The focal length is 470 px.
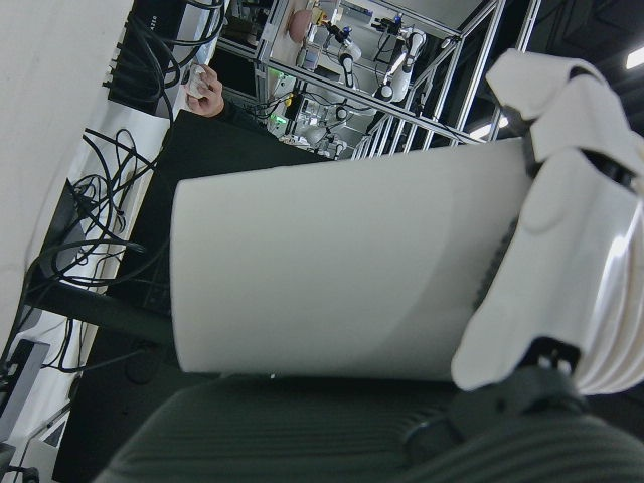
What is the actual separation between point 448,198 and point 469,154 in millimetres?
14

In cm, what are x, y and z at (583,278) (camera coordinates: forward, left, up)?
(7.3, -4.1, -0.5)

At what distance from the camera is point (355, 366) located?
10.7 cm

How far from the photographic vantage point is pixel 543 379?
0.07m

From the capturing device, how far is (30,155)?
1.012 ft

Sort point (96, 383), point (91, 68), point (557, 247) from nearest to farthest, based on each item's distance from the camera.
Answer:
point (557, 247), point (91, 68), point (96, 383)

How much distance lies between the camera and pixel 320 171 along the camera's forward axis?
11.1cm

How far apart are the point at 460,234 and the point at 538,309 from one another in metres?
0.03

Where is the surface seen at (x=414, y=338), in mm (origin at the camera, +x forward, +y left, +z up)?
(101, -20, -20)

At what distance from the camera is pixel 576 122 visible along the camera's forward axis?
83 millimetres

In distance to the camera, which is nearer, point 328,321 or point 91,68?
point 328,321

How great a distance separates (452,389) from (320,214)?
5.0 cm

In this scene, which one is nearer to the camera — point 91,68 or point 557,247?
point 557,247

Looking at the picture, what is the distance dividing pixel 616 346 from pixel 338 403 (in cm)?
5.5

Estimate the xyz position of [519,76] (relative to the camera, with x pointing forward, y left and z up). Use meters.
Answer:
(0.099, -0.042, 0.036)

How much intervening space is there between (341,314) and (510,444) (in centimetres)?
4.5

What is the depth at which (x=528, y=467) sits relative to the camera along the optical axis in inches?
2.45

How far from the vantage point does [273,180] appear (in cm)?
11.1

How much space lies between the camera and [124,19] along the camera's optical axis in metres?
0.39

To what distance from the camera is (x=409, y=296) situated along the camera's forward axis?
0.10 metres

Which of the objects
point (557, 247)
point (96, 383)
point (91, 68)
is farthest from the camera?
point (96, 383)

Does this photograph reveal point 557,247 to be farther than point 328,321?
No
